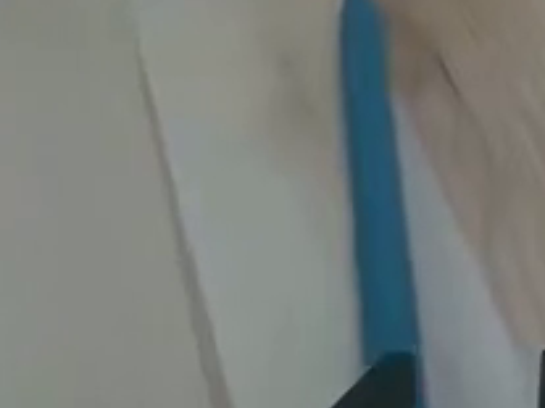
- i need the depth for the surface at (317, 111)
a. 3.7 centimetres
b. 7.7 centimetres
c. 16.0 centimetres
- c
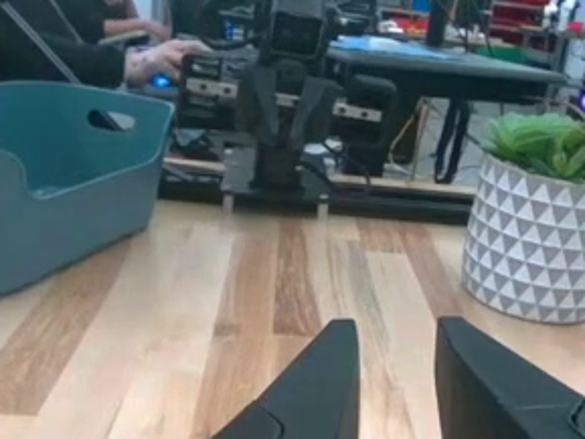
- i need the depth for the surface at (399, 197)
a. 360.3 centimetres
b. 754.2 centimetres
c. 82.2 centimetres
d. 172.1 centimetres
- c
